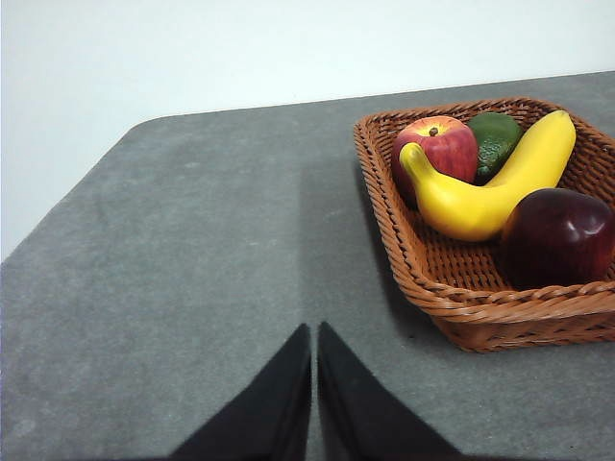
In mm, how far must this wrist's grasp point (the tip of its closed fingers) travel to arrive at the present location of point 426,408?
136

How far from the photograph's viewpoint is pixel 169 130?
0.661m

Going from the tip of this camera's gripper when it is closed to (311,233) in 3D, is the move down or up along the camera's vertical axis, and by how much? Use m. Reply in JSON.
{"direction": "up", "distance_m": 0.027}

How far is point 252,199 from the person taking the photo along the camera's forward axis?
17.40 inches

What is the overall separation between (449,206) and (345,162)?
22.5cm

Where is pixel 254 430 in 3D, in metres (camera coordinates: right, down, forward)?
(-0.010, 0.033, 0.073)

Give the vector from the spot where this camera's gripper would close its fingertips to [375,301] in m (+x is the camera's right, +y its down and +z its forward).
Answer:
(0.041, 0.019, 0.178)

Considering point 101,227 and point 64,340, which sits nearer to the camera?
point 64,340

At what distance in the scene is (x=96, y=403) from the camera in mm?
249

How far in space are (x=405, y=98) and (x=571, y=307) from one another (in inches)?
21.17

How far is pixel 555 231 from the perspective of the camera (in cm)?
24.9

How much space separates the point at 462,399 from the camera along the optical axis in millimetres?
232

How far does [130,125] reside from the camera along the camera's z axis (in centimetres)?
70.9

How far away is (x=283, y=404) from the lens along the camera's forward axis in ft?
0.263

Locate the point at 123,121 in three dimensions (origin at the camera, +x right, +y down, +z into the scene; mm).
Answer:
(-308, -177, 706)

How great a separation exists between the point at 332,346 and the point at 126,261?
0.308m

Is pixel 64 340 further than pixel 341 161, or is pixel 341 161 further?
pixel 341 161

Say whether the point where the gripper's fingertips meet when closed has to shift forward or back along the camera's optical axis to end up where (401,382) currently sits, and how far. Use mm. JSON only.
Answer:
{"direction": "forward", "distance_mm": 120}

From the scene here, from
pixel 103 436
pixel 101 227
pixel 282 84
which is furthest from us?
pixel 282 84

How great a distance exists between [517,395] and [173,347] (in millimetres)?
204

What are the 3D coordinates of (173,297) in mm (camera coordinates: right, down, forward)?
(-104, 49, 322)

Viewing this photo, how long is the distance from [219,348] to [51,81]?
600 mm

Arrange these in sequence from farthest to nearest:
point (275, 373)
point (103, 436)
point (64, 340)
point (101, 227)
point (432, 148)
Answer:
point (101, 227) → point (432, 148) → point (64, 340) → point (103, 436) → point (275, 373)

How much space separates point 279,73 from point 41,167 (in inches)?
17.01

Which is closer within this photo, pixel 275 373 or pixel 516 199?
pixel 275 373

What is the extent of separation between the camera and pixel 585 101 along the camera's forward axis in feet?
1.947

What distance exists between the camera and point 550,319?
203mm
